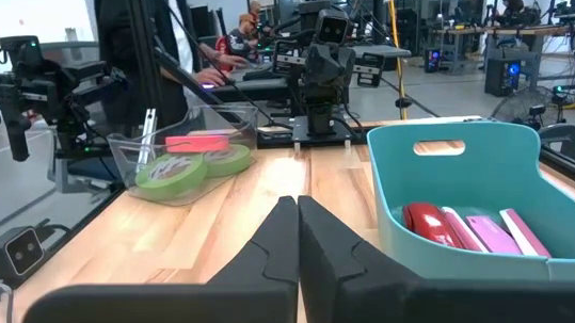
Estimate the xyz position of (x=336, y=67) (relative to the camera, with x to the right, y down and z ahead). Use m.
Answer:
(0.071, -0.137, 0.507)

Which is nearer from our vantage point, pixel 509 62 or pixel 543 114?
pixel 543 114

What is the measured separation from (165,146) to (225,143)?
10.9 centimetres

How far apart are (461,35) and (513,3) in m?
0.902

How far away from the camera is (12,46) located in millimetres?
676

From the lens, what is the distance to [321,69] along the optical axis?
0.540 metres

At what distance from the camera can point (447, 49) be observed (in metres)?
5.681

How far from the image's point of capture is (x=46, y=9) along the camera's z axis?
4181mm

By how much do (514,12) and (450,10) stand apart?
2.835 ft

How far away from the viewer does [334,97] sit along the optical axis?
0.718m

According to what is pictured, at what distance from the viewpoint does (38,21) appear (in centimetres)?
416.1

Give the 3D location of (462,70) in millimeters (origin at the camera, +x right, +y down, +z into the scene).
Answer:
(2908, -1518, 5898)

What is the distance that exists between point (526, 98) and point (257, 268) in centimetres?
305.6

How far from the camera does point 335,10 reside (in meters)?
0.583

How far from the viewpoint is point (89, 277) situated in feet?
1.263

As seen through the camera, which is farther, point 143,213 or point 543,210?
point 143,213

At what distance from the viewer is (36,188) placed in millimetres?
2839

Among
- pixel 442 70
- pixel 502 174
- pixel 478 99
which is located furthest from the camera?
pixel 442 70

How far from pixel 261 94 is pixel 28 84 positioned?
0.745 meters

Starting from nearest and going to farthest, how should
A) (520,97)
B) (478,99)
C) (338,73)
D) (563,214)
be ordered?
1. (563,214)
2. (338,73)
3. (520,97)
4. (478,99)

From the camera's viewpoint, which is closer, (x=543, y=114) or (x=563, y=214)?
(x=563, y=214)

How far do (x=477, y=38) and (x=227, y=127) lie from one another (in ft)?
19.958

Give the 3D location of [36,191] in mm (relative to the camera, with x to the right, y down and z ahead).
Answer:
(-2124, 254, 2768)
